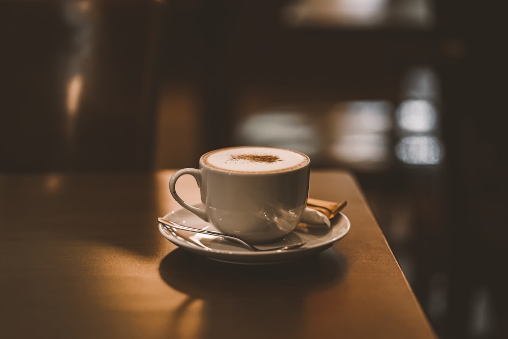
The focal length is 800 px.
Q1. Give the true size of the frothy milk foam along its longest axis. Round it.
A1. Best guess, 9 cm.

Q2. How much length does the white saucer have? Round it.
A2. My estimate is 15 cm.

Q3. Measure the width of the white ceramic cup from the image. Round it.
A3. Best guess: 8 cm.

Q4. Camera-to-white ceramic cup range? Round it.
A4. Approximately 63 cm.

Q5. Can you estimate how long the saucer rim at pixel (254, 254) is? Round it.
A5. Estimated 14 cm.

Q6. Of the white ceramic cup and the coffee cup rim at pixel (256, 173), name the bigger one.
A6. the white ceramic cup

